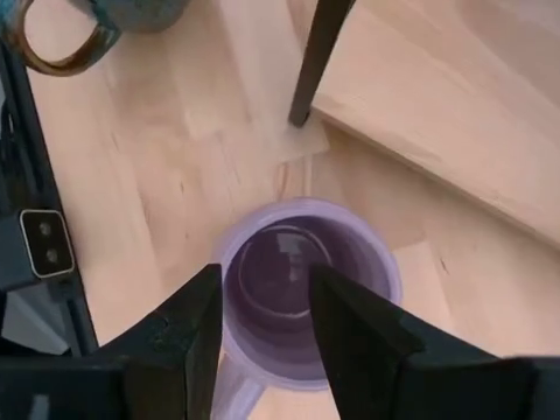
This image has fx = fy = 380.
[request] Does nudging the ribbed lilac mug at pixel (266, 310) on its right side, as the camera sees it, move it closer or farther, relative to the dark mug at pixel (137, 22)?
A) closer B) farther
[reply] A
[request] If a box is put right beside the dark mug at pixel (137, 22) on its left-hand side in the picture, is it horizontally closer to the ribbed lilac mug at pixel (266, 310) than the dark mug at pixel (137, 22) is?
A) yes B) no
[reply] B
